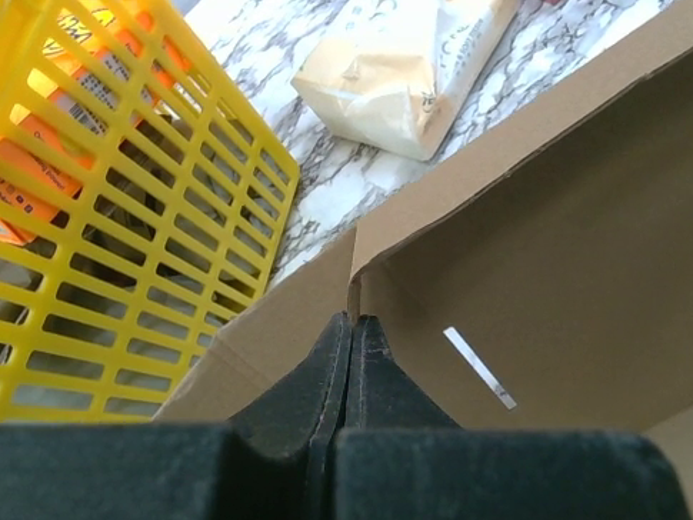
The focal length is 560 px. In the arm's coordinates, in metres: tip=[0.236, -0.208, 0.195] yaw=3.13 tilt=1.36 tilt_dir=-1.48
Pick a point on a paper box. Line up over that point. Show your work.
Paper box: at (626, 247)
Going straight down, the gripper lands at: (473, 402)
Gap right in the picture ≈ 0.069 m
Gap up in the picture ≈ 0.048 m
Picture right, in the arm's axes = (cos(yaw), sin(yaw)) = (cos(3.13), sin(3.13)) = (-1.000, 0.012)
Picture up, in the arm's axes = (-sin(yaw), cos(yaw)) = (-0.012, -1.000)
Move = gap right × picture right + gap up × picture up = 0.069 × (-1.000, 0.012) + 0.048 × (-0.012, -1.000) = (-0.070, -0.047) m
New position = tip + move = (0.236, -0.208) + (-0.070, -0.047) = (0.166, -0.255) m
Distance to move = √((-0.070)² + (-0.047)²) = 0.084 m
Lined up before moving (within 0.02 m)? 0.084 ≥ 0.02, so no
